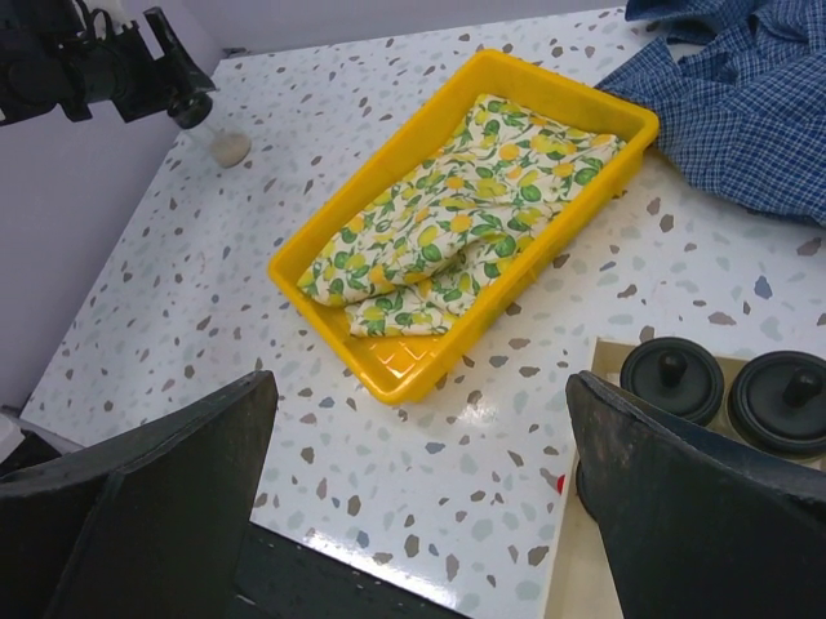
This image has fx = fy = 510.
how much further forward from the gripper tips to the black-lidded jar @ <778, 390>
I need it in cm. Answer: 7
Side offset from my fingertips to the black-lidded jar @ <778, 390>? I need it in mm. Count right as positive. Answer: 211
